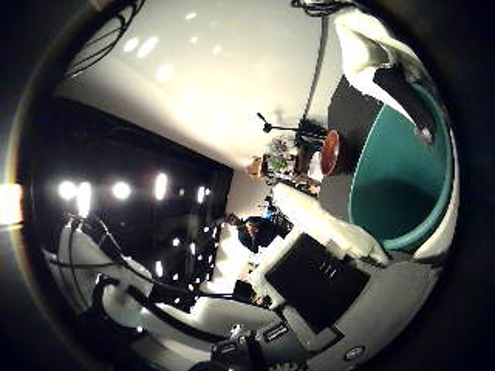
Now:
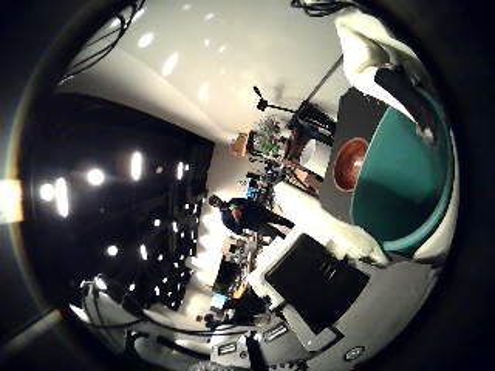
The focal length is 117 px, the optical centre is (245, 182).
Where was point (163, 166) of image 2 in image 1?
[185, 188]
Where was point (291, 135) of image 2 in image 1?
[298, 151]
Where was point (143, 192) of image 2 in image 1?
[165, 210]
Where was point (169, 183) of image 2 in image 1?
[190, 205]
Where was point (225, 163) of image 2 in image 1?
[244, 187]
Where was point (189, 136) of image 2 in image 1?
[209, 163]
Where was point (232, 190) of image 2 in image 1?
[251, 214]
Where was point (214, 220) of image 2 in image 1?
[233, 245]
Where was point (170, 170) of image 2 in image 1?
[192, 194]
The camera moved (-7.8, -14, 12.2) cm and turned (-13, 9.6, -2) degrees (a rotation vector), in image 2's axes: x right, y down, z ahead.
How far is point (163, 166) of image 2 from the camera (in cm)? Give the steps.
Same point in image 1: (185, 188)
Lens distortion: too large to triangulate
Estimated depth ≈ 324.6 cm
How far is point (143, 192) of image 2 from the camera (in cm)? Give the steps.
Same point in image 1: (165, 210)
Lens distortion: too large to triangulate
Estimated depth ≈ 266.1 cm
